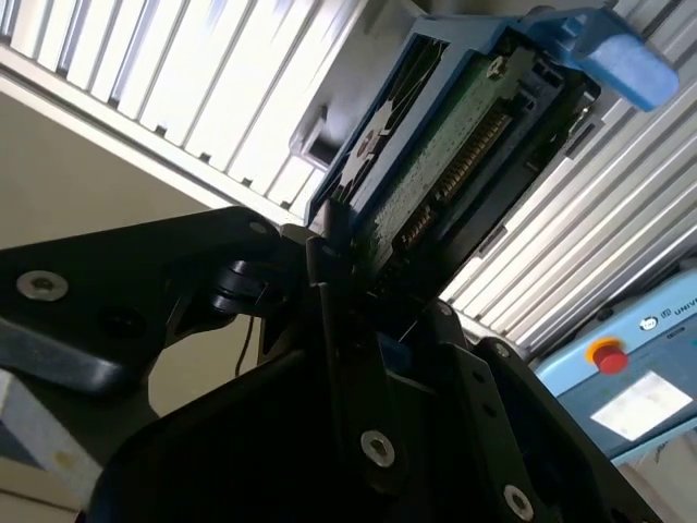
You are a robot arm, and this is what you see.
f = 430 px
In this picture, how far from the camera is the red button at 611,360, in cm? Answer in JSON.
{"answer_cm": 42.3}

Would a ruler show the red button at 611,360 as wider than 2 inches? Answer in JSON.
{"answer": false}

